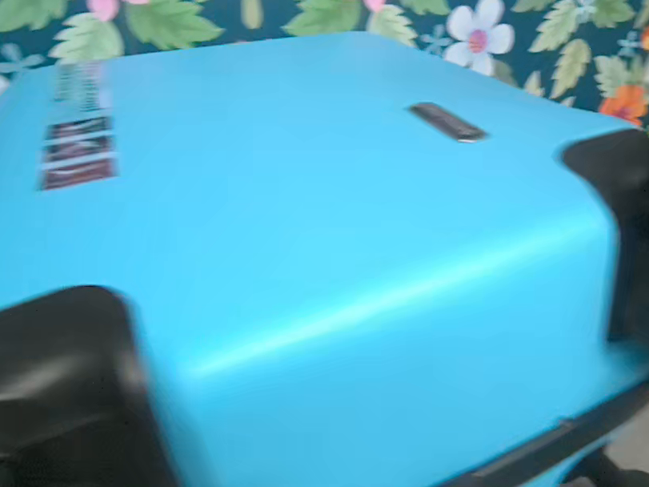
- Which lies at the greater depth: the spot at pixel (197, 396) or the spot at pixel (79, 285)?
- the spot at pixel (79, 285)
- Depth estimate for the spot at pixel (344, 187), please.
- 0.210 m
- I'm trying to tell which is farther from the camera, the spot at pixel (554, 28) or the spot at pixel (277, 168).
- the spot at pixel (554, 28)
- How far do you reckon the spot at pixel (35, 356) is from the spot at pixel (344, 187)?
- 0.112 m
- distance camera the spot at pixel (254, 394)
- 0.145 m
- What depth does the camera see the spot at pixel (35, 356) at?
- 0.143 m
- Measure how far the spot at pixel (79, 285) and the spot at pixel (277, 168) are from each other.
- 0.090 m
